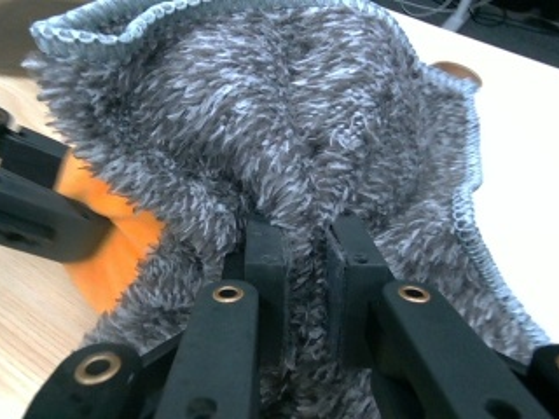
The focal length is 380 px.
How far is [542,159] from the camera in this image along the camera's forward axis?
0.30 m

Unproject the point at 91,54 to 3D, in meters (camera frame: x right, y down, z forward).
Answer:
(-0.042, -0.034, 0.082)

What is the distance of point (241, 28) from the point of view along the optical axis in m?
0.11

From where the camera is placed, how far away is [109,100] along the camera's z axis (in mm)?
87

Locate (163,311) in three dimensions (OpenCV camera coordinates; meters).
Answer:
(-0.029, 0.025, 0.094)

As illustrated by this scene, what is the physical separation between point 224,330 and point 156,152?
5.0 centimetres

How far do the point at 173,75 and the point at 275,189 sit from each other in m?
0.04

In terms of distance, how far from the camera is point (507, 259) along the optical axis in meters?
0.24

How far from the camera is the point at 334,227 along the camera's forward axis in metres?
0.09

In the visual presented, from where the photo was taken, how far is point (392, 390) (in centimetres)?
7.0

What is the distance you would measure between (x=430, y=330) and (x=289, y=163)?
0.05 m

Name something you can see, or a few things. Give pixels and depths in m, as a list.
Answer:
- orange cloth (114,245): 0.116 m
- grey cloth (290,131): 0.098 m

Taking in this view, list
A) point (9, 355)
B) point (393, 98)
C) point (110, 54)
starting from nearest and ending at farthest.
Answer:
point (110, 54) < point (393, 98) < point (9, 355)

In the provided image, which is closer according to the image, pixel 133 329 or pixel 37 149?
pixel 133 329

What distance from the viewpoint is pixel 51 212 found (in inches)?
4.69

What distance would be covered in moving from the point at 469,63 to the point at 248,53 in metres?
0.35

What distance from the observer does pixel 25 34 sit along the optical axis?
0.30 meters

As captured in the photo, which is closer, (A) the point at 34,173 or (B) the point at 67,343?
(A) the point at 34,173
